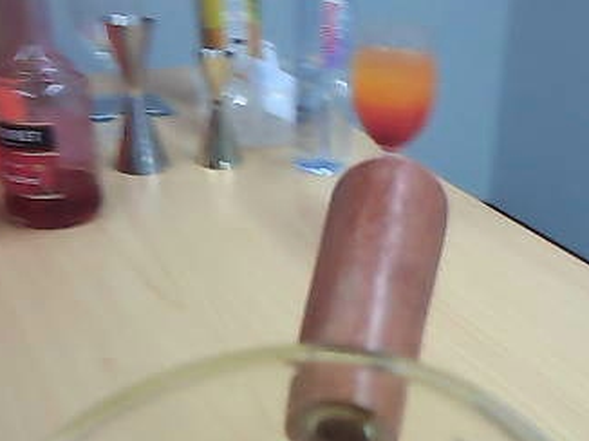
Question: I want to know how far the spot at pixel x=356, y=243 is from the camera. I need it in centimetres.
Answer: Maybe 10.8 centimetres.

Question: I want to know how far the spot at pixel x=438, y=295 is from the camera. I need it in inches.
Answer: Somewhere near 28.3 inches.

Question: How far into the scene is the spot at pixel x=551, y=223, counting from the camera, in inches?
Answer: About 98.2 inches from the camera.

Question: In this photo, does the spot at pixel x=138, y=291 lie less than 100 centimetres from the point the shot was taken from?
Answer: yep

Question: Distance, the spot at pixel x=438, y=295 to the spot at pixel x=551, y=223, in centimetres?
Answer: Just about 189.8 centimetres.

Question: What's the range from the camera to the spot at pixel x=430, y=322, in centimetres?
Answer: 67.5 centimetres.

